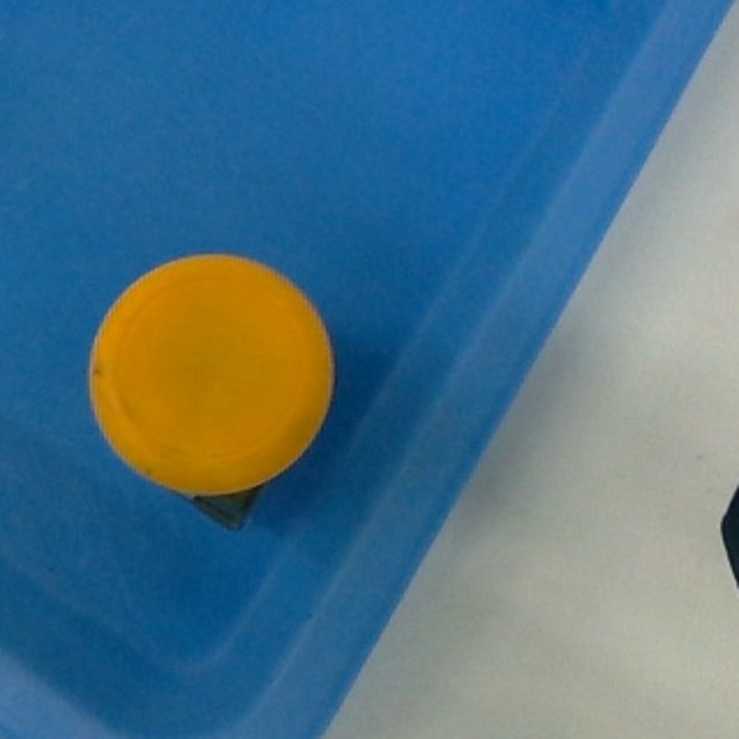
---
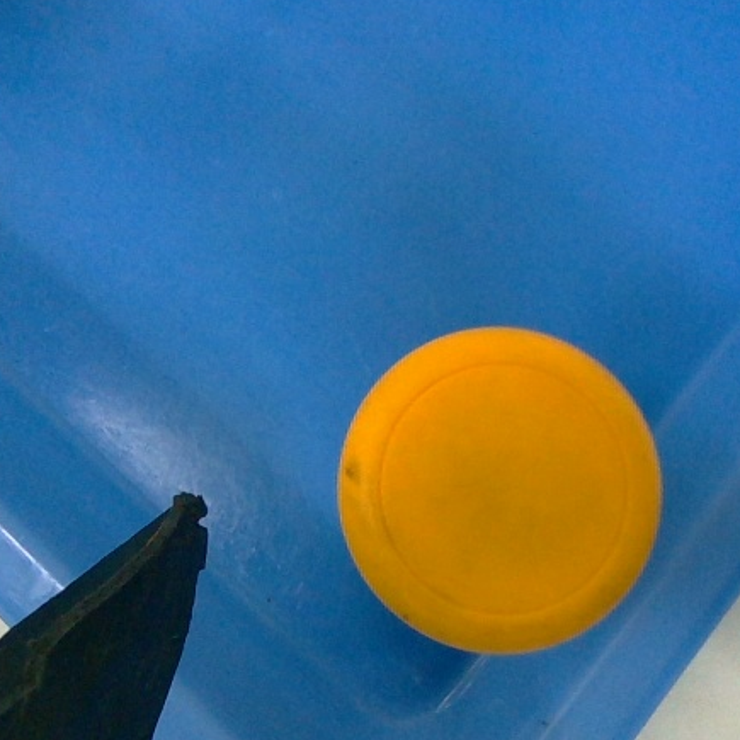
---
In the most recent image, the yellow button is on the right.
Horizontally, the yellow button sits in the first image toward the left.
